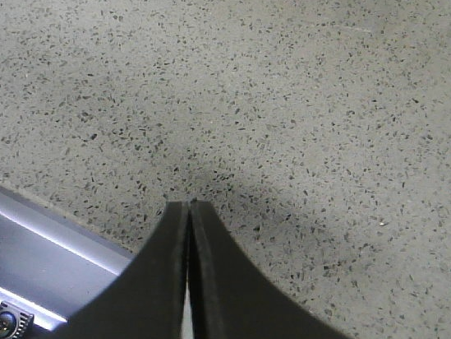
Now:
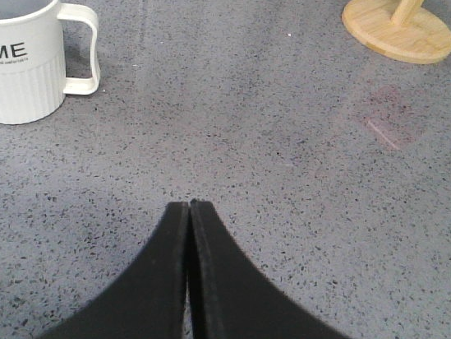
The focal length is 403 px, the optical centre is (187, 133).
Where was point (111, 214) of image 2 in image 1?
[182, 41]
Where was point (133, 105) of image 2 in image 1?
out of view
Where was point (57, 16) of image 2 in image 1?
out of view
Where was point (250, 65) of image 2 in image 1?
out of view
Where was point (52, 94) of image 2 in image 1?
out of view
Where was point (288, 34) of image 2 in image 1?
out of view
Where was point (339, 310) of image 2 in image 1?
[430, 166]
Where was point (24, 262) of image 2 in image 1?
[91, 79]
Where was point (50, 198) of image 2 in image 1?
[116, 17]
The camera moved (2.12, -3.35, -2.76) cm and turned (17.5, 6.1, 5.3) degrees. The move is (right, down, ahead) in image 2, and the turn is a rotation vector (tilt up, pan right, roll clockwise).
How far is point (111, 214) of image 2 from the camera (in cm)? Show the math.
In image 1: (182, 41)
Lens distortion: small
Without the rotation = (182, 41) rotated by (-17.5, -6.1, -5.3) degrees = (136, 168)
Parallax in y = 168 - 214 = -46 px
Pixels from centre = 168 - 133 = 35 px
Depth = (focal length · move down - pixels from centre · move ahead) / parallax = (403 · (-3.35) - 35 · (-2.76)) / (-46) = (-1350.05 - (-96.6)) / (-46) = -1253.45 / (-46) = 27.2 cm
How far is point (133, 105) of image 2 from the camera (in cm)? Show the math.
In image 1: out of view, so can't triangulate
Estimated depth ≈ 35.5 cm
